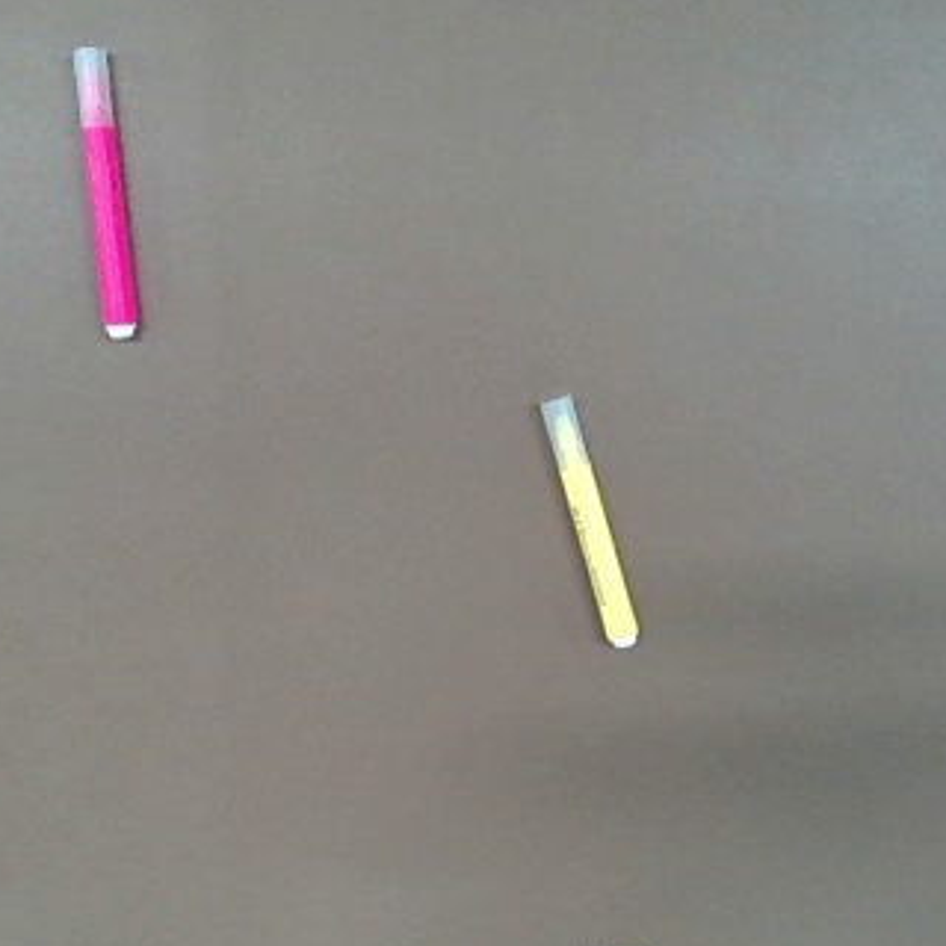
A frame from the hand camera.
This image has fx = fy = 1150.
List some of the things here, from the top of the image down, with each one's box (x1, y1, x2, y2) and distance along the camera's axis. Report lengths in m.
pink marker: [74, 47, 139, 340]; 0.555 m
yellow marker: [541, 396, 639, 647]; 0.578 m

